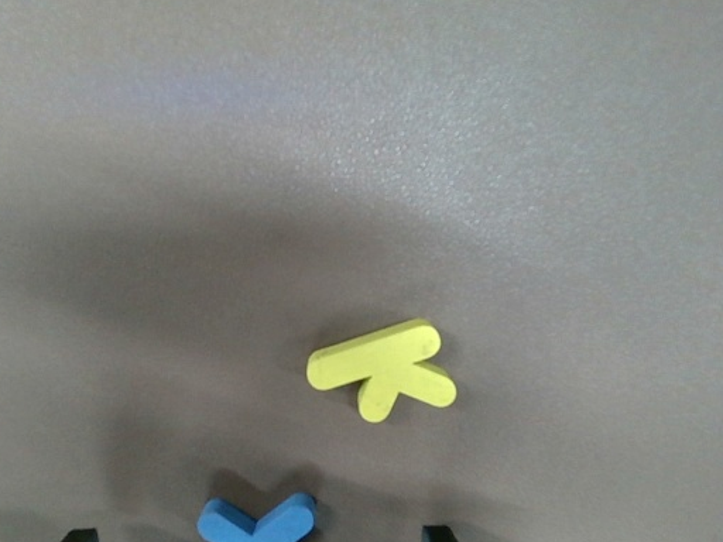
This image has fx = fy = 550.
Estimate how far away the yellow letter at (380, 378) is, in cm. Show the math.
True size ≈ 2.0 cm
Opposite edges: (366, 333), (391, 413)
Apparent size = √((391 - 366)² + (413 - 333)²) = 84 px
Depth = focal length × true size / apparent size = 550 × 2.0 / 84 = 13.1 cm
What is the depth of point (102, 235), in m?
0.135
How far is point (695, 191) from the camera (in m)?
0.125
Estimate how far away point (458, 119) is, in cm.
12.4
